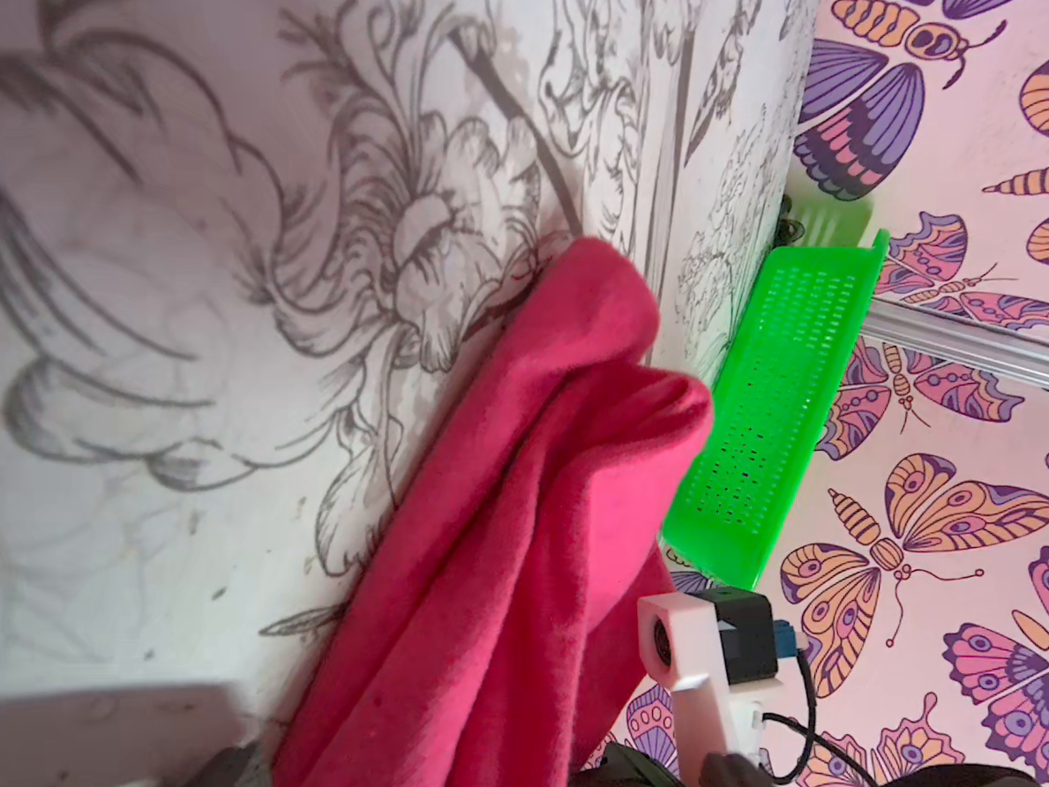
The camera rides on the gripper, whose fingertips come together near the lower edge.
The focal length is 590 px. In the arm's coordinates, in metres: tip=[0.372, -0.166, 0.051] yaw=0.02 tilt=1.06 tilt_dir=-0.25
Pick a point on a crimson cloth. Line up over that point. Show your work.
Crimson cloth: at (475, 616)
Spot straight below the gripper: (392, 720)
Gap right in the image: about 0.022 m
Gap up in the image: about 0.005 m
Image right, in the arm's axes = (cos(yaw), sin(yaw)) = (cos(0.02), sin(0.02)) = (1.000, 0.020)
Image up, in the arm's axes = (-sin(yaw), cos(yaw)) = (-0.020, 1.000)
Move = gap right * image right + gap up * image up = 0.022 * (1.000, 0.020) + 0.005 * (-0.020, 1.000) = (0.022, 0.005) m
Goal = tip + move = (0.372, -0.166) + (0.022, 0.005) = (0.394, -0.161) m
Length of the move = sqrt(0.022^2 + 0.005^2) = 0.023 m
Lined up already (within 0.02 m)? 0.023 >= 0.02, so no
